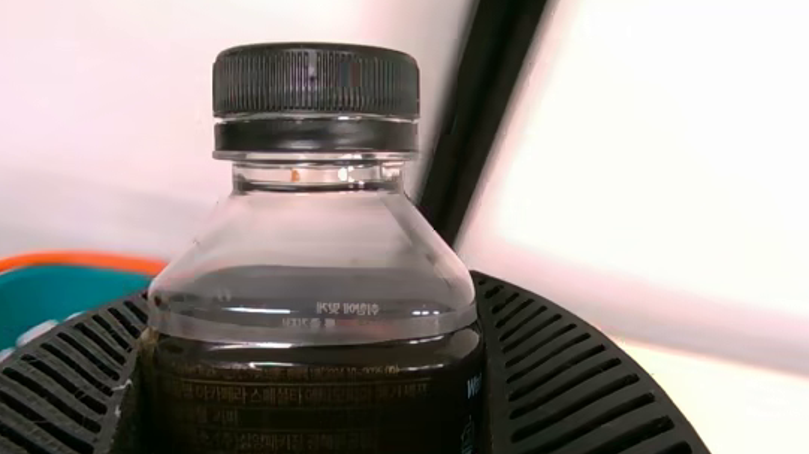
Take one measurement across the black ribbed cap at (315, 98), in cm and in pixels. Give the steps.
Real size ≈ 1.7 cm
Opposite edges: (315, 44), (315, 151)
Apparent size = 151 - 44 = 107 px
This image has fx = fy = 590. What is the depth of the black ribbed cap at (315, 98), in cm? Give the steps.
Depth = focal length * real size / apparent size = 590 * 1.7 / 107 = 9.4 cm
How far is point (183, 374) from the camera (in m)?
0.090
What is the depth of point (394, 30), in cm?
36.2
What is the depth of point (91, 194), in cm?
50.9
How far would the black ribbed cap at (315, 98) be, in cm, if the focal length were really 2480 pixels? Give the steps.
Depth = focal length * real size / apparent size = 2480 * 1.7 / 107 = 39.4 cm
